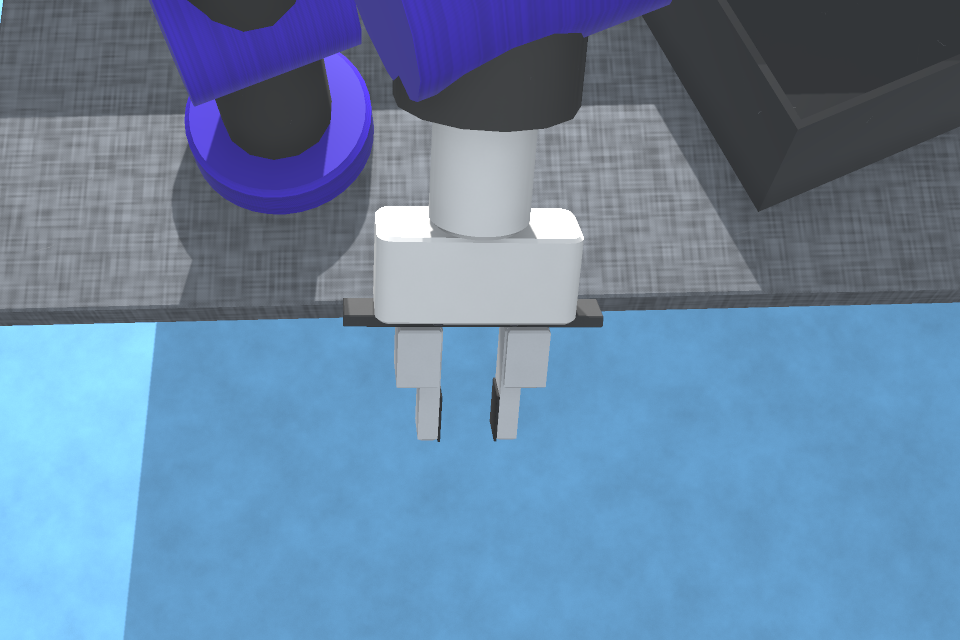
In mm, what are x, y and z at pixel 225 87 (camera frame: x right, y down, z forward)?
(-155, -142, 778)

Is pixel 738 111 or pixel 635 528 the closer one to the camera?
pixel 738 111

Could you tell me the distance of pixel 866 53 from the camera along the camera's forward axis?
38.51 inches

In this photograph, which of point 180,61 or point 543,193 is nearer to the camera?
point 180,61

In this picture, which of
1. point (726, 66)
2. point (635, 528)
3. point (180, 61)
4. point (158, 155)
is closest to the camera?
point (180, 61)

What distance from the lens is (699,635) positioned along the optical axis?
147.5cm

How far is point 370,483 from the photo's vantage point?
1536 mm

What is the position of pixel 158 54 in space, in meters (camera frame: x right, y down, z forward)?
(-0.246, -0.203, 0.975)

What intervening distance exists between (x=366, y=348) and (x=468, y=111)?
1.117 meters

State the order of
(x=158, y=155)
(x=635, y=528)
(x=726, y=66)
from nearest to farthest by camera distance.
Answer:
(x=726, y=66), (x=158, y=155), (x=635, y=528)

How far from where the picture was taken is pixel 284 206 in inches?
35.88

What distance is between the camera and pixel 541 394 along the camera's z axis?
1579 mm

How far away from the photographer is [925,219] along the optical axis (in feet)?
3.053

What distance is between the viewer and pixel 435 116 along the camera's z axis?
0.504 meters

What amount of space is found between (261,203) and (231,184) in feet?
0.082

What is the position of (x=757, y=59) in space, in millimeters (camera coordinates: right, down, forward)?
(183, -171, 839)

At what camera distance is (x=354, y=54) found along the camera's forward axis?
97.7cm

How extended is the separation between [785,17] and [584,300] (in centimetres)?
49.4

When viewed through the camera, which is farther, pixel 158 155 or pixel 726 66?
pixel 158 155

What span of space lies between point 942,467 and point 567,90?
3.931ft

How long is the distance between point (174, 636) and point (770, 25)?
95.7cm

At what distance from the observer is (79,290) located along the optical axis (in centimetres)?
90.4

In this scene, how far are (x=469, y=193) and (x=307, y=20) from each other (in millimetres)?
278
